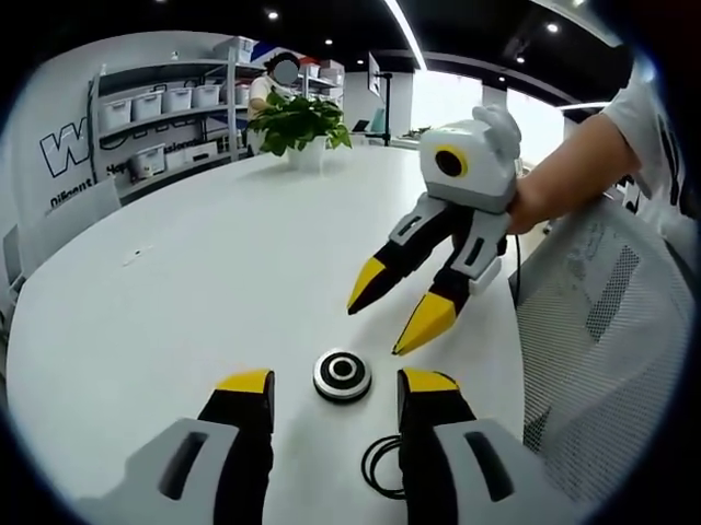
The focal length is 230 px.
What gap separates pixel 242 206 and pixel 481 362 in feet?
1.69

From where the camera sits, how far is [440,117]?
4054 millimetres

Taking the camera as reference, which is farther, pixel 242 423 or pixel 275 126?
pixel 275 126

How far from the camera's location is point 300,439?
12.2 cm

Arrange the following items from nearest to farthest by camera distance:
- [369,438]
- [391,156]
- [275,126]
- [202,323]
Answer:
[369,438], [202,323], [275,126], [391,156]

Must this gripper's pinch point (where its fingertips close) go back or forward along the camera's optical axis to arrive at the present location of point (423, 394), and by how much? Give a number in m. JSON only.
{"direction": "back", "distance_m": 0.034}

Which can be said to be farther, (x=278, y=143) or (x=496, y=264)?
(x=278, y=143)

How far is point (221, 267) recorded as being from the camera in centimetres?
27.9

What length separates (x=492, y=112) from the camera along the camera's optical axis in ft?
0.39

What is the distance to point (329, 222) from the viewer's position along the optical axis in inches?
15.62

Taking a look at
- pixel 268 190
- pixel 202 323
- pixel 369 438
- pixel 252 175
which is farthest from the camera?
pixel 252 175

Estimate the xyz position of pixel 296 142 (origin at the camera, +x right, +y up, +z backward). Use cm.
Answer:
(-16.9, 42.3, -70.3)

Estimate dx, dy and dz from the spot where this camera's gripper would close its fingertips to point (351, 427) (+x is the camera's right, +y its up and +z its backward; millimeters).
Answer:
(0, -52, -16)

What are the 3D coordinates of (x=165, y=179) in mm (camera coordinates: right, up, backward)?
(-1901, 911, -1780)

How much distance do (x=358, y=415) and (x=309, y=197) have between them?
46.8 cm

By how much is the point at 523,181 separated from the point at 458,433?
0.768ft

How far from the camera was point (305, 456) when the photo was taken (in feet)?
0.36

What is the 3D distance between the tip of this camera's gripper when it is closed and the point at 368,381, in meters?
0.04

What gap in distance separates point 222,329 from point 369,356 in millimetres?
139

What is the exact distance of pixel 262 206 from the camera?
1.541ft

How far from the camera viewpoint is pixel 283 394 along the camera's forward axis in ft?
0.49

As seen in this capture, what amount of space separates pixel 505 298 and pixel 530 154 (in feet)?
18.75

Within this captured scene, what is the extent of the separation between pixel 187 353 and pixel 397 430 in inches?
7.39

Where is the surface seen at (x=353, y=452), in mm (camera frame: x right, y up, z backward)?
(5, -122, -115)

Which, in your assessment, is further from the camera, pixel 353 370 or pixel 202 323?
pixel 202 323

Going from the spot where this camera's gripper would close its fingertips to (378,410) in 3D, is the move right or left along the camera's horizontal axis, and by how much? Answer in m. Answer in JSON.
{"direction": "right", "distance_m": 0.020}

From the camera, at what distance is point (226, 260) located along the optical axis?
0.956ft
